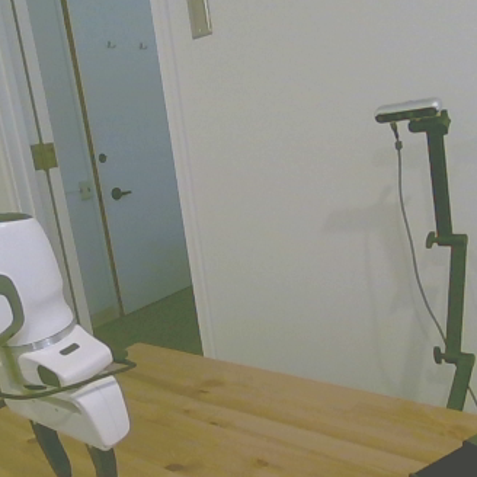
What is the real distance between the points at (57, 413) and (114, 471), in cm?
9.8
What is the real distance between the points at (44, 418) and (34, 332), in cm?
13.0
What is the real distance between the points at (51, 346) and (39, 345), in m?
0.012
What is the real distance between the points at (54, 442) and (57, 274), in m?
0.236
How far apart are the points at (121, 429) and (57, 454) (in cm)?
15.8
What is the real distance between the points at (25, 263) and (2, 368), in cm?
17.9
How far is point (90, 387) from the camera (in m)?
0.589
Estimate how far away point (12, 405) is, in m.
0.707
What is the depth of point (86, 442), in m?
0.639
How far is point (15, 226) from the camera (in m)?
0.568
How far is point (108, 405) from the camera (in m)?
0.596
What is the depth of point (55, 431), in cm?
71.1
